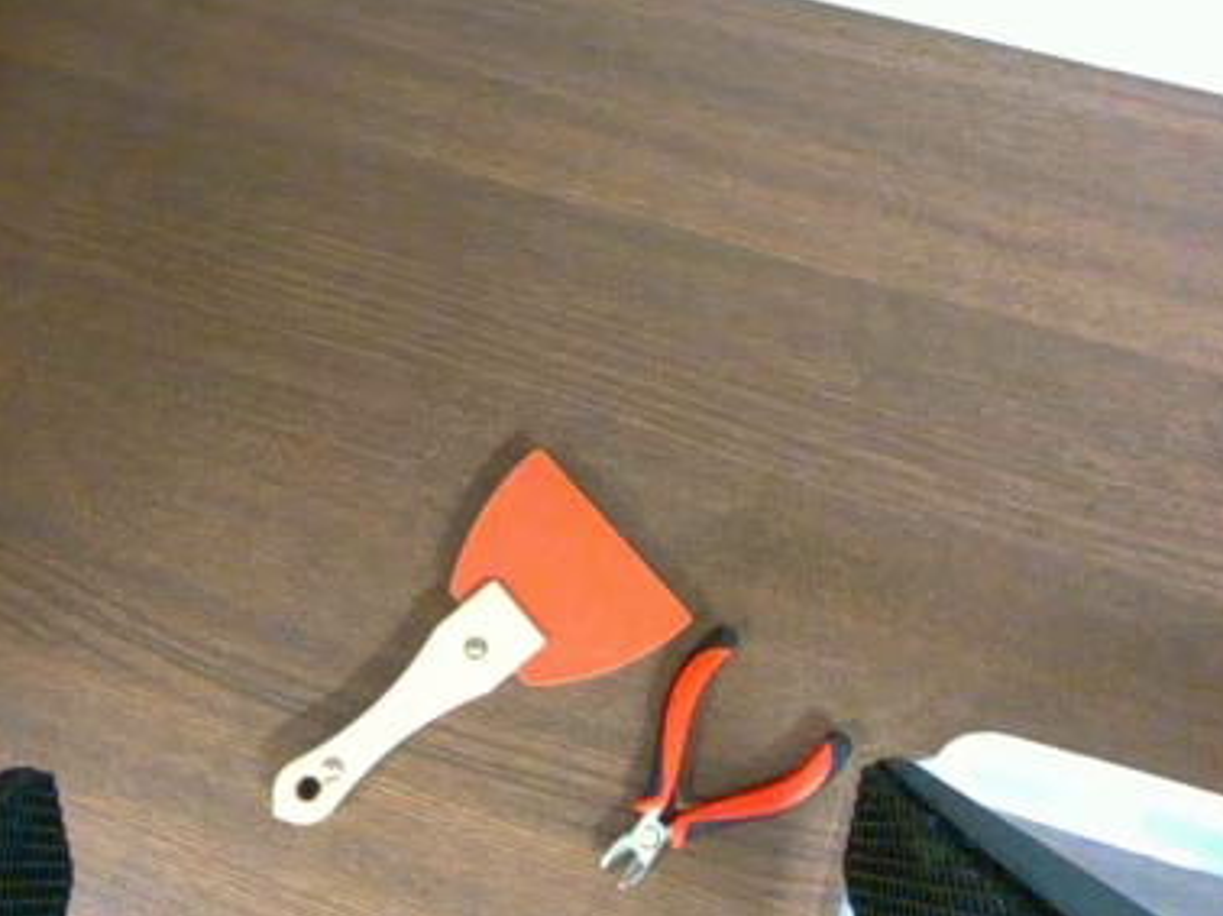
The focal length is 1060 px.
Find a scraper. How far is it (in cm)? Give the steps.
Position in the image: (567, 610)
Opposite edges: (293, 821), (616, 532)
Span in the image = sqrt((616 - 293)^2 + (821 - 532)^2) = 433 px
Physical span ≈ 18.0 cm
Depth = focal length * physical span / span in the image = 1060 * 18.0 / 433 = 44.1 cm
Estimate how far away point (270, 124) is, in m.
0.535
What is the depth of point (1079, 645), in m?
0.443
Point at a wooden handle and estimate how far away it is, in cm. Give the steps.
Position in the image: (486, 639)
Opposite edges: (289, 821), (519, 608)
Span in the image = sqrt((519 - 289)^2 + (821 - 608)^2) = 313 px
Physical span ≈ 12.8 cm
Depth = focal length * physical span / span in the image = 1060 * 12.8 / 313 = 43.3 cm
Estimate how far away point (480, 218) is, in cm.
51.4
